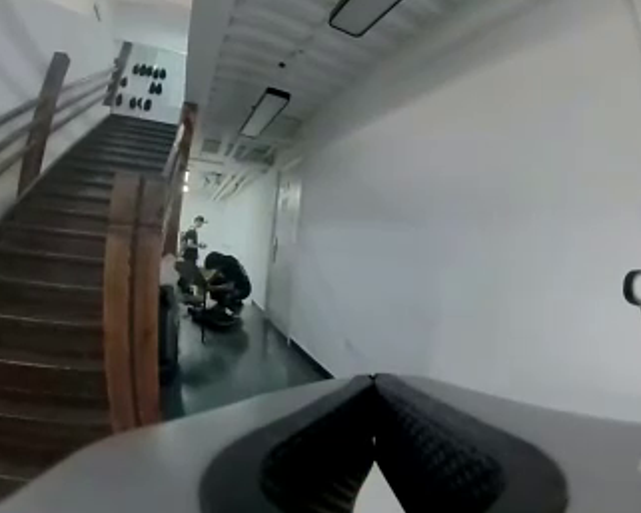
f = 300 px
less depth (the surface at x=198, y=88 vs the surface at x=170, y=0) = surface at x=198, y=88
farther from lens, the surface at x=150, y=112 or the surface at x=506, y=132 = surface at x=150, y=112
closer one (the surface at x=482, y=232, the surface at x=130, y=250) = surface at x=130, y=250
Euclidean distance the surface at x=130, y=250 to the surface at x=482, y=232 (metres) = 1.3
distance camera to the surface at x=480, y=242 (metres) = 1.2
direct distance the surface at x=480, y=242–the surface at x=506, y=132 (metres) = 0.5
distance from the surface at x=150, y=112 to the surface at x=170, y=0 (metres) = 2.3
